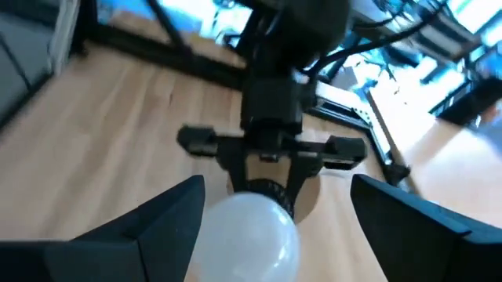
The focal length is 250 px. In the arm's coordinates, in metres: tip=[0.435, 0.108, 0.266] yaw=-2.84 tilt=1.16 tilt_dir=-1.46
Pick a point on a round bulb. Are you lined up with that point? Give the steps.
Round bulb: at (246, 251)
Going straight down, the gripper lands at: (251, 218)
Error right in the image: about 0.000 m
Error up in the image: about -0.015 m
Image right, in the arm's axes = (cos(yaw), sin(yaw)) = (cos(-2.84), sin(-2.84)) = (-0.955, -0.297)
Image up, in the arm's axes = (-sin(yaw), cos(yaw)) = (0.297, -0.955)
Move = error right * image right + error up * image up = 0.000 * (-0.955, -0.297) + (-0.015) * (0.297, -0.955) = (-0.004, 0.014) m
Goal = tip + move = (0.435, 0.108) + (-0.004, 0.014) = (0.431, 0.122) m
Length of the move = sqrt((-0.004)^2 + 0.014^2) = 0.015 m
Lined up (within 0.02 m)? 0.015 < 0.02, so yes
